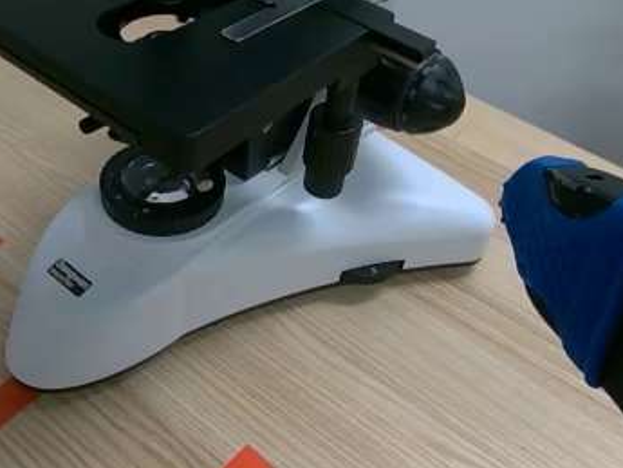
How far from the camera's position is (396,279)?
1.517 feet

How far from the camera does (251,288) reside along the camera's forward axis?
0.40 meters

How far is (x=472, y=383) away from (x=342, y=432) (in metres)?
0.09

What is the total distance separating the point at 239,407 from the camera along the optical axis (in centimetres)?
38.3

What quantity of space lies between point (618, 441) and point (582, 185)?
0.35m

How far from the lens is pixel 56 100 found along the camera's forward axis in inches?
21.34

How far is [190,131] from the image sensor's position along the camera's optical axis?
0.776ft

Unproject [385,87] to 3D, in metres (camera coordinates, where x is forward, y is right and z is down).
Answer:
(0.353, 0.037, -0.074)

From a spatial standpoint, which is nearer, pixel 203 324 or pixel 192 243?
pixel 192 243

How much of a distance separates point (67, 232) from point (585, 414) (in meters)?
0.30

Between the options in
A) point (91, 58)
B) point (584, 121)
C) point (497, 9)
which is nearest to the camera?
point (91, 58)

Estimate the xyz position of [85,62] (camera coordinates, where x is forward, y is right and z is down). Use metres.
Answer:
(0.258, -0.084, -0.064)

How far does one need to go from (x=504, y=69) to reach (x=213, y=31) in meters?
1.30

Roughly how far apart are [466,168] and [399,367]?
0.663 ft

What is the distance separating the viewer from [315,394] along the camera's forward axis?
395mm

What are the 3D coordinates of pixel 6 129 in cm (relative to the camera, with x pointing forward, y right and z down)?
(51.1, -22.5, -7.7)

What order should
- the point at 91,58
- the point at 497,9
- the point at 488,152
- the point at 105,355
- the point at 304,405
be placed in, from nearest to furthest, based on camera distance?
the point at 91,58 → the point at 105,355 → the point at 304,405 → the point at 488,152 → the point at 497,9

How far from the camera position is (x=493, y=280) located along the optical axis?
18.66 inches

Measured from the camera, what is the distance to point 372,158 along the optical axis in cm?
44.3

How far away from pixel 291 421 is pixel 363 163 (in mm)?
159

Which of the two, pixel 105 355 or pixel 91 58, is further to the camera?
pixel 105 355

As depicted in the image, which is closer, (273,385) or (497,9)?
(273,385)

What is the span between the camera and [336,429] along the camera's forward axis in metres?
0.38
